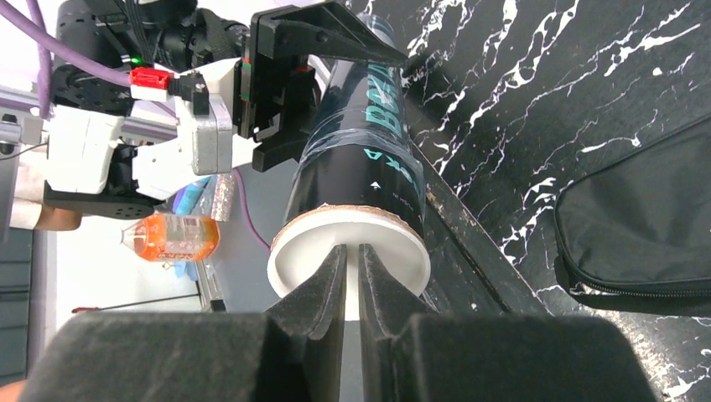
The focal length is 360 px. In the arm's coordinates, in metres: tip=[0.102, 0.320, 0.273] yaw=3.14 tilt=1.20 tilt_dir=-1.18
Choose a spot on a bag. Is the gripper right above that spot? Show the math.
Bag: pixel (633, 211)
Where the gripper would land: (553, 261)
Gap right in the image ≈ 0.066 m
Gap up in the image ≈ 0.038 m
Image right, in the arm's axes = (cos(yaw), sin(yaw)) = (cos(3.14), sin(3.14)) = (-1.000, 0.002)
Image up, in the arm's axes = (-sin(yaw), cos(yaw)) = (-0.002, -1.000)
Move = gap right × image right + gap up × image up = 0.066 × (-1.000, 0.002) + 0.038 × (-0.002, -1.000) = (-0.066, -0.038) m
Goal = tip + move = (0.102, 0.320) + (-0.066, -0.038) = (0.036, 0.282) m
Distance to move = √((-0.066)² + (-0.038)²) = 0.076 m
Lined up (within 0.02 m)? 0.076 ≥ 0.02, so no
